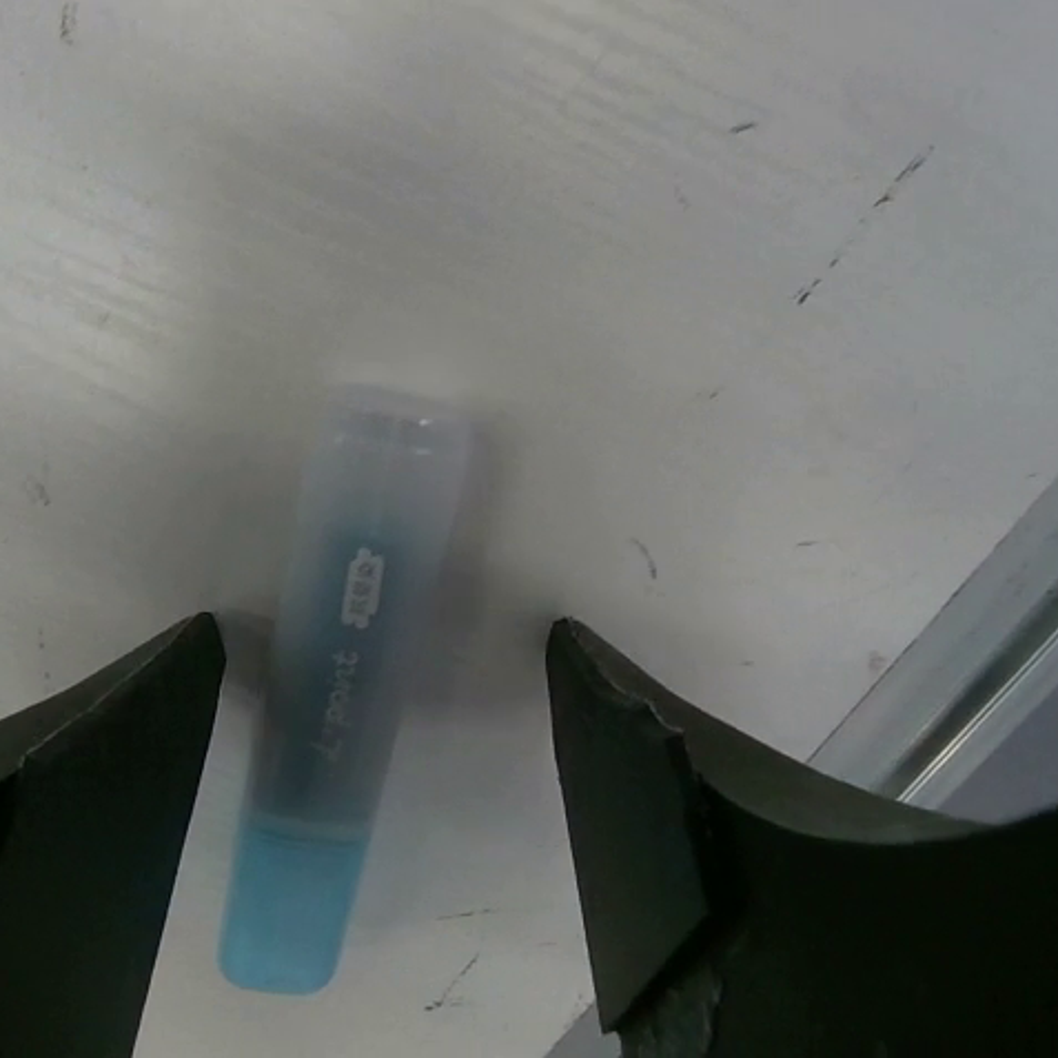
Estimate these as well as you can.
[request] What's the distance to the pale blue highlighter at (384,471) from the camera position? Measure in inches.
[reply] I'd estimate 5.3 inches.
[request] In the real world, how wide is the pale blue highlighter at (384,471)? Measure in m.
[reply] That'd be about 0.022 metres.
